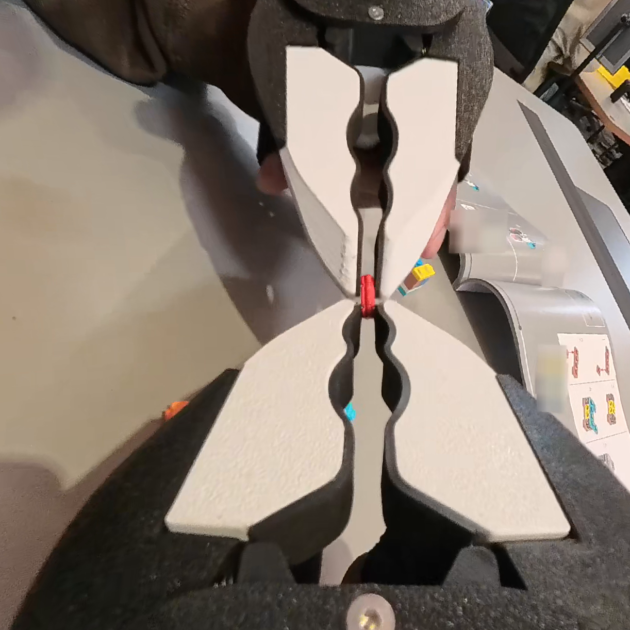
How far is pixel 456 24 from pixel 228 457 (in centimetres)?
17.4

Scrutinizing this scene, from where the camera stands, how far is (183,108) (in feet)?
0.89

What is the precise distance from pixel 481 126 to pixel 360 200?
378 millimetres

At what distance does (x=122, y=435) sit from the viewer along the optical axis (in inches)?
6.15

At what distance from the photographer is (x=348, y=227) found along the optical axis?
0.14 m

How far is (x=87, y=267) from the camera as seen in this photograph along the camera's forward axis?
187 millimetres

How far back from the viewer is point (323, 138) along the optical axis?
14.7 centimetres

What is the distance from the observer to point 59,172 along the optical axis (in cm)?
20.7

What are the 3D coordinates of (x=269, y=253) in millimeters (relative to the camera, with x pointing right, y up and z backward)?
(-22, 33, -235)

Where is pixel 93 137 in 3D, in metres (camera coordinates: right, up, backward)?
(-0.107, 0.087, -0.227)

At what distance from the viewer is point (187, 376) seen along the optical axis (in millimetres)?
178

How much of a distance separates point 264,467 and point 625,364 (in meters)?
0.40

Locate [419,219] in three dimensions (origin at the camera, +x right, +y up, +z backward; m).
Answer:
(0.037, 0.033, -0.142)

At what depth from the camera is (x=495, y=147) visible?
1.587 feet

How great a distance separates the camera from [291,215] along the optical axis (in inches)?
10.23
